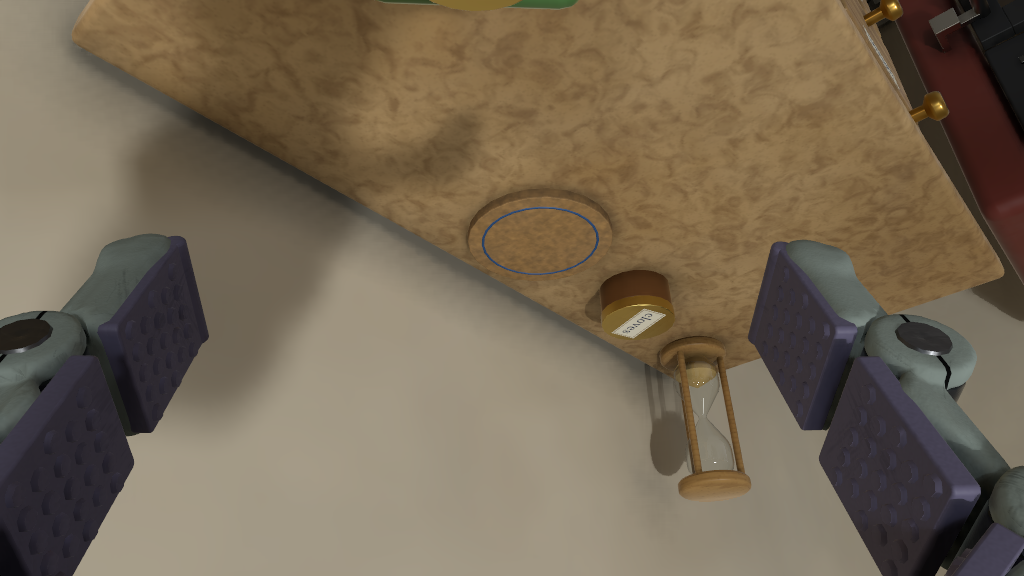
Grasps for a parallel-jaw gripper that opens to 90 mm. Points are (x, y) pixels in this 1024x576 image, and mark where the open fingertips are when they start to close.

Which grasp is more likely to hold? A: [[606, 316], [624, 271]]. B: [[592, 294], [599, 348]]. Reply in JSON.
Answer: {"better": "A", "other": "finger_hits_object"}

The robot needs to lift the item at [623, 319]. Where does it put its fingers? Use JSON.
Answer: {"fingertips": [[584, 301], [685, 289]]}

